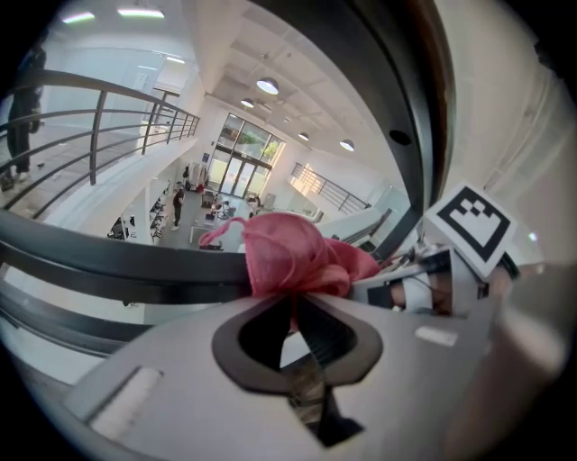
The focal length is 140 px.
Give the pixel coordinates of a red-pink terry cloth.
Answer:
(290,252)

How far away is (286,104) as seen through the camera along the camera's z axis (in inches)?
185.61

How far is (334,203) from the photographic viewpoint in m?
5.365

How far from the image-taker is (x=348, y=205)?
4.940 m

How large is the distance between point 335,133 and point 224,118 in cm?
507.0

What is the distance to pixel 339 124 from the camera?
434.3 cm

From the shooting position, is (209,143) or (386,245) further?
(209,143)

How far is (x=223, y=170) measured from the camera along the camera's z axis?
630.5 centimetres

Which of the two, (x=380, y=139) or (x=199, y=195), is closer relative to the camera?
(x=380, y=139)

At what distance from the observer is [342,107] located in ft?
11.526

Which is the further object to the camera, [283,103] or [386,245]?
[283,103]

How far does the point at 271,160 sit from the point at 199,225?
553.4cm

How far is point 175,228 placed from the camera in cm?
357.2

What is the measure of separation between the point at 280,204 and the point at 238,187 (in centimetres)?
302.8

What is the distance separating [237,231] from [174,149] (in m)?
3.611

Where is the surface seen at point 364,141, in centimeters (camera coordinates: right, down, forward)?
(296.9, -315.8, 442.1)

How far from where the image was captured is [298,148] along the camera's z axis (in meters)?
7.241

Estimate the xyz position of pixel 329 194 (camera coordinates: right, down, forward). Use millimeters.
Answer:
(1756, -1181, 5638)
